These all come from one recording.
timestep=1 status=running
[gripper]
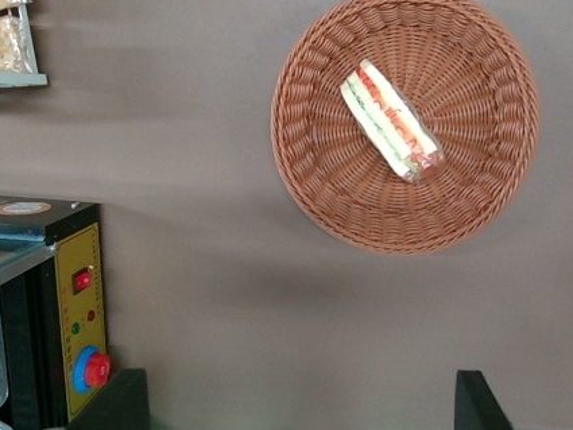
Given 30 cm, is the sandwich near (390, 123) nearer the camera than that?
No.
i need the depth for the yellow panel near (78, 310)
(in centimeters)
The depth is 67.1 cm.
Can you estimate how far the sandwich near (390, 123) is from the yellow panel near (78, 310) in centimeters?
Somewhere around 44.1 cm.
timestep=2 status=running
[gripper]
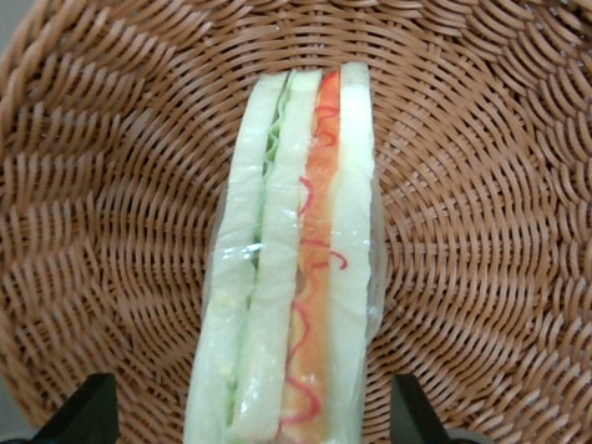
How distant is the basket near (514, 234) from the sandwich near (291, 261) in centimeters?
Approximately 12.4 cm.
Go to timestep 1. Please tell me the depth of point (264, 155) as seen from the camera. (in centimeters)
It's roughly 65.6 cm from the lens.
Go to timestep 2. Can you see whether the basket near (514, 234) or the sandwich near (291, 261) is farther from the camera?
The basket is deeper.
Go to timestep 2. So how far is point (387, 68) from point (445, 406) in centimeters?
~16.4 cm
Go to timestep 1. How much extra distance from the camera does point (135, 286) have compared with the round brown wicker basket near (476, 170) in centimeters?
Point (135, 286) is 13.8 cm farther back.
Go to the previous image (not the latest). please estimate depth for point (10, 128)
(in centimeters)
Point (10, 128) sits about 70.8 cm away.
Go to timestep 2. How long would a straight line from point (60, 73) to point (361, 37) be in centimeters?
Roughly 12.5 cm in a straight line.
